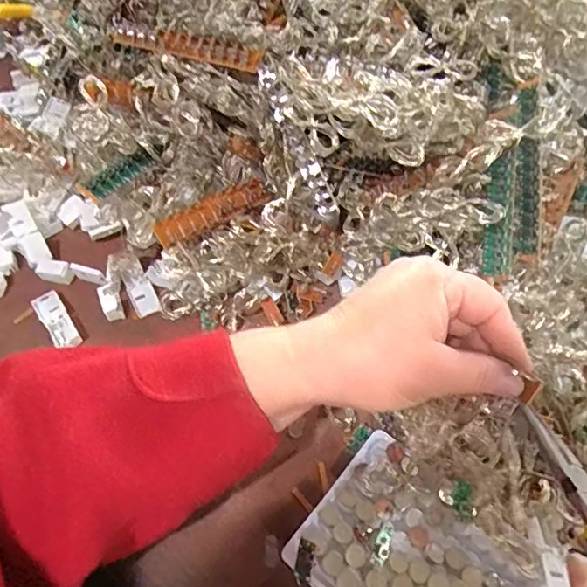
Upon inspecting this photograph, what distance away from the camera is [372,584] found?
272 millimetres

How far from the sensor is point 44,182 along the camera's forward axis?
0.443 m

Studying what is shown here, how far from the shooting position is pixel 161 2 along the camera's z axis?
0.447 meters

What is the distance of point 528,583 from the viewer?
0.916ft

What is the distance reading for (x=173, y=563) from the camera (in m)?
0.300

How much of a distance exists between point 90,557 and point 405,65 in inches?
15.79

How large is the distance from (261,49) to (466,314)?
0.897 ft

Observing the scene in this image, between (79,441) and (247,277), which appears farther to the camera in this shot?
(247,277)

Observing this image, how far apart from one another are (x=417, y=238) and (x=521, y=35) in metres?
0.175

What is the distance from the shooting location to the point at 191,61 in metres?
0.423

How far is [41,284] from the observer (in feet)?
1.369

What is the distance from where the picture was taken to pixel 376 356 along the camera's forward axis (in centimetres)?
23.6

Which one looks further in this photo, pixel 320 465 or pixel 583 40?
pixel 583 40

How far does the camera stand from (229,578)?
29.9cm

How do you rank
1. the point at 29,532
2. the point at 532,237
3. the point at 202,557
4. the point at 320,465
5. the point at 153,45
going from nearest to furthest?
the point at 29,532 → the point at 202,557 → the point at 320,465 → the point at 532,237 → the point at 153,45

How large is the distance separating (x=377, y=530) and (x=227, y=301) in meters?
0.197

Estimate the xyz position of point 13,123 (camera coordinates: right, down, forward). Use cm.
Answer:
(-27.0, -16.4, 49.5)

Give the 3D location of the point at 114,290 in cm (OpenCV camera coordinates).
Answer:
(-14.2, -0.2, 40.9)

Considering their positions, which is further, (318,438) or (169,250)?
(169,250)

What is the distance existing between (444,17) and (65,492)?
1.439 feet

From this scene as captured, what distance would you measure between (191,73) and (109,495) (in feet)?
1.068

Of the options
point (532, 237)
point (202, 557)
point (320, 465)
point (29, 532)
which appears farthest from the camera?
point (532, 237)

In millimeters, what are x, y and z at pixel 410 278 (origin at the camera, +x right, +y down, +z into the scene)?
(56, -7, 245)
